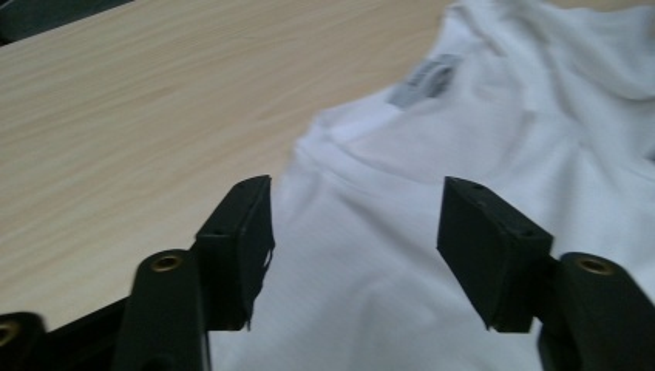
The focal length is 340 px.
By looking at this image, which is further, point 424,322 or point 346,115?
point 346,115

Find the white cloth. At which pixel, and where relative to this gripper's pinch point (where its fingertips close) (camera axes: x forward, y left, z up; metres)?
(371, 232), offset (0.059, -0.013, -0.018)

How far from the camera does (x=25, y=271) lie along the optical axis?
16.8 cm

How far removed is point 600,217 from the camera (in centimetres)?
16.9

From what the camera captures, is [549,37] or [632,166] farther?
[549,37]

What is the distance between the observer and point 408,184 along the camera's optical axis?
18.4cm

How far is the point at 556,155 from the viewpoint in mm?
190

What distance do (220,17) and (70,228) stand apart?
0.611ft

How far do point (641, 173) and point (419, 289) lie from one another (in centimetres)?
14.2

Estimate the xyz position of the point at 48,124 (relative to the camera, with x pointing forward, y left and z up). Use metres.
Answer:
(0.216, 0.180, 0.039)

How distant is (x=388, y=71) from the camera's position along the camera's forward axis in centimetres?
22.8

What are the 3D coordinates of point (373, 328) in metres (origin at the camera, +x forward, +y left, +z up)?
(0.149, -0.021, -0.064)

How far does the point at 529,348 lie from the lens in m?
0.14

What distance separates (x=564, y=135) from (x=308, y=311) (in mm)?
179

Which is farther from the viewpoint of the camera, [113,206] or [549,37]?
[549,37]

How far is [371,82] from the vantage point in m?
0.22

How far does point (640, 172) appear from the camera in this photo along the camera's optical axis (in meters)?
0.18

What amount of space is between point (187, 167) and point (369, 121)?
0.11 meters

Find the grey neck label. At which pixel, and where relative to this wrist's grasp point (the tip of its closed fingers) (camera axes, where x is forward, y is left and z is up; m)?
(420, 82), offset (0.109, -0.052, 0.075)
